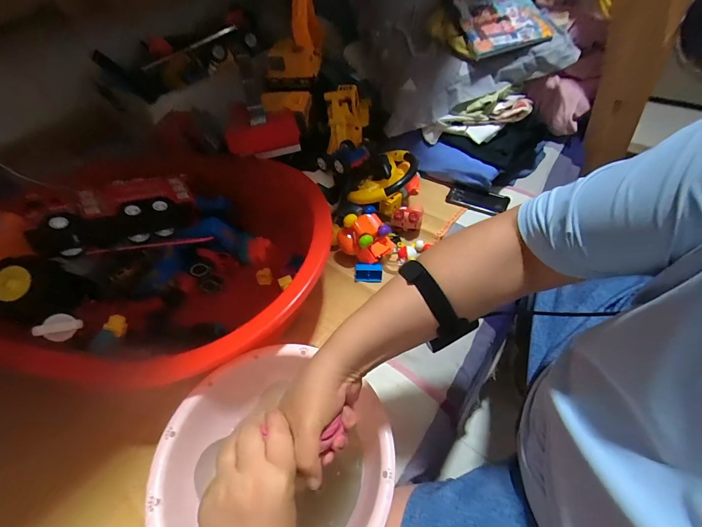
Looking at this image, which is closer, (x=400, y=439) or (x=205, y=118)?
(x=400, y=439)

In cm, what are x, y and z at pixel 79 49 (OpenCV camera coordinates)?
(-77.9, -61.4, 93.2)

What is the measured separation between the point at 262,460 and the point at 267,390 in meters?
0.244

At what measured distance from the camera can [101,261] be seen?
0.652m

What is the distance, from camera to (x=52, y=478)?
498mm

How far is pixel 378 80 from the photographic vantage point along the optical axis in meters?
1.081

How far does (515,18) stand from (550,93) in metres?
0.219

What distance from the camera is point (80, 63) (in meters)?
0.941

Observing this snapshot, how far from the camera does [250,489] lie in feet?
0.937

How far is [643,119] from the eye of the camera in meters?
0.834

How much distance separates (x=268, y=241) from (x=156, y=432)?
43.1cm

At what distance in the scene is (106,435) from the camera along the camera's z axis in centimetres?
53.3

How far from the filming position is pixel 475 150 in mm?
829

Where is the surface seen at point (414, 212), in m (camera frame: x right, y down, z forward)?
(0.146, -0.116, 0.745)

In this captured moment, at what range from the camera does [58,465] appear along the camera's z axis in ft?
1.662

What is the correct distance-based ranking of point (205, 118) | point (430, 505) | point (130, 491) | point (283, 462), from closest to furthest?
point (283, 462) → point (430, 505) → point (130, 491) → point (205, 118)

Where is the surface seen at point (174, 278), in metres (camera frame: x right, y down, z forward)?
(-0.391, 0.033, 0.718)

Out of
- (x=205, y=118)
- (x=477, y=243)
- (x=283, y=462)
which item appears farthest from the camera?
(x=205, y=118)

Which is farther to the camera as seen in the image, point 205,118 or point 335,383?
point 205,118

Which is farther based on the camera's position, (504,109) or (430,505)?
(504,109)

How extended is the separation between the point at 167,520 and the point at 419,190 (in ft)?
2.619

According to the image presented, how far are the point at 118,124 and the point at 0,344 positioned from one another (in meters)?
0.712

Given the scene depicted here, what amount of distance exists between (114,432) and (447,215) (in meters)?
0.793
